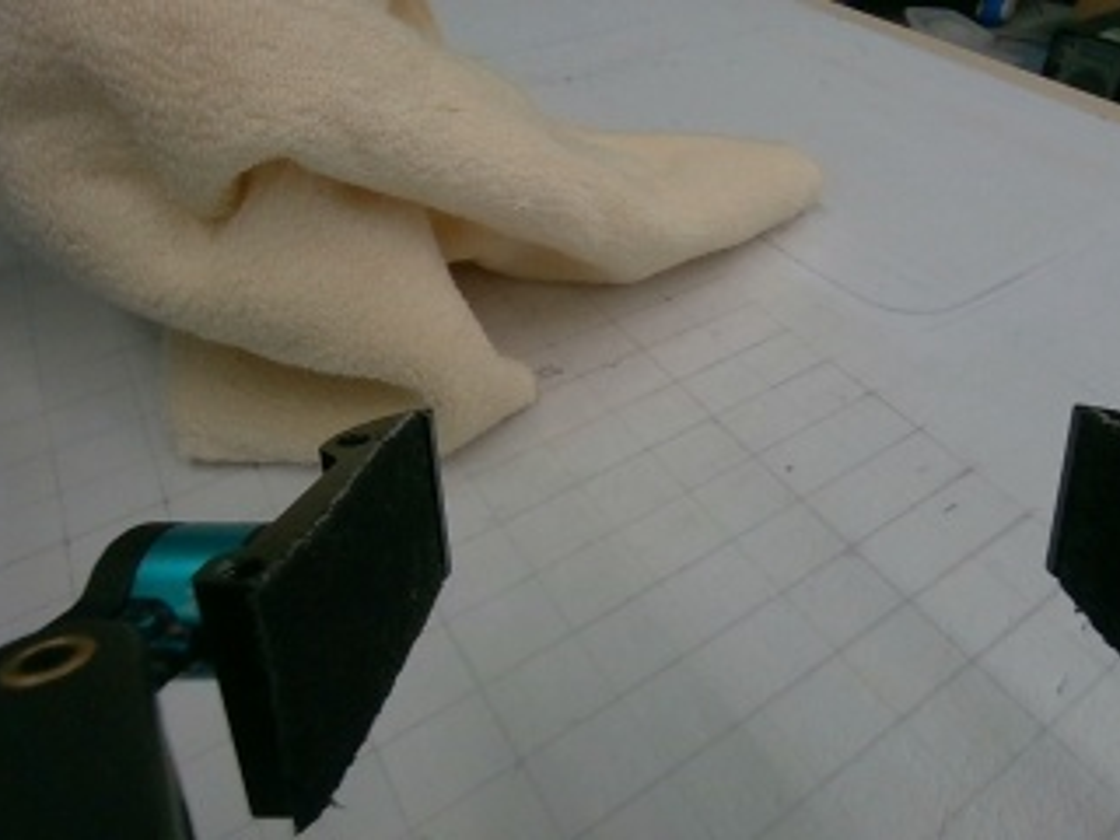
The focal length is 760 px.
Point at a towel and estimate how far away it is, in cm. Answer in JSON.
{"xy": [278, 194], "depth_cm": 19.3}
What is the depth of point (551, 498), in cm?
20.6
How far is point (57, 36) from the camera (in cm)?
17.2
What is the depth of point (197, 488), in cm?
20.9
